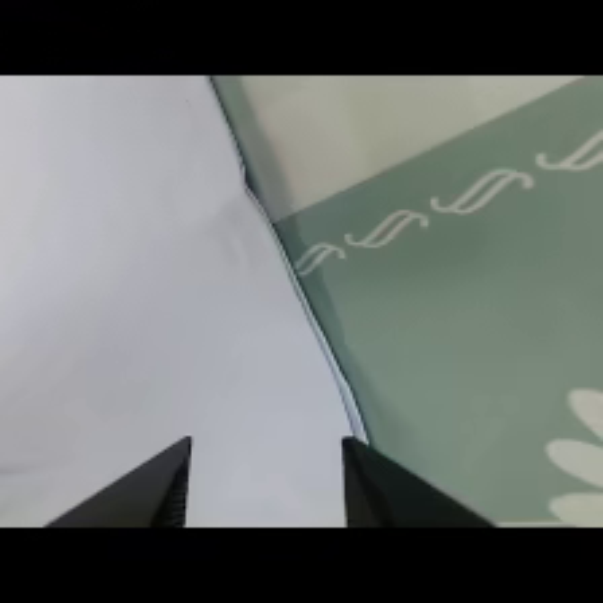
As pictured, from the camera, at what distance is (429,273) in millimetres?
222

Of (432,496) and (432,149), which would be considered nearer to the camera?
(432,496)

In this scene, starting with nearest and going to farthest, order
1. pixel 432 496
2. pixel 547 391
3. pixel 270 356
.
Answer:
pixel 432 496
pixel 547 391
pixel 270 356

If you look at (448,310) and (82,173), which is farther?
(82,173)

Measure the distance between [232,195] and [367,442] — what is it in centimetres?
12.0

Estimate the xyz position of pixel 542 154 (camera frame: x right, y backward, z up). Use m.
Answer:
(0.086, -0.190, 0.055)

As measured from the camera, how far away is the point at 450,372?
8.97 inches

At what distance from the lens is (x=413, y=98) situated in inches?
8.19

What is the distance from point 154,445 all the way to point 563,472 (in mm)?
206

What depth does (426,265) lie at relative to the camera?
222 mm

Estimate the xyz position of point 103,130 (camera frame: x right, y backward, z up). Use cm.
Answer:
(-7.7, -30.0, 9.9)

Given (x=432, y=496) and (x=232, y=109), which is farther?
(x=232, y=109)

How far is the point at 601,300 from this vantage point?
191 mm

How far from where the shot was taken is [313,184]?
24.1 centimetres

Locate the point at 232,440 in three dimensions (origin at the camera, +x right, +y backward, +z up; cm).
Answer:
(-1.4, -30.7, -5.2)

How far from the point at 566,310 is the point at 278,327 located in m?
0.12

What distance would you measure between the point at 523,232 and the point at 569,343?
0.127ft

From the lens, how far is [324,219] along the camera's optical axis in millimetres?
242

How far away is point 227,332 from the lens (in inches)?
11.46

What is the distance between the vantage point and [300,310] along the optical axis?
262 mm

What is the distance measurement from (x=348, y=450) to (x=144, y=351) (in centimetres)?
17.1

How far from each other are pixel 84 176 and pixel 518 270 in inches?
8.57

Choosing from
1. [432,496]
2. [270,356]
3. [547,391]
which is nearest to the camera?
[432,496]
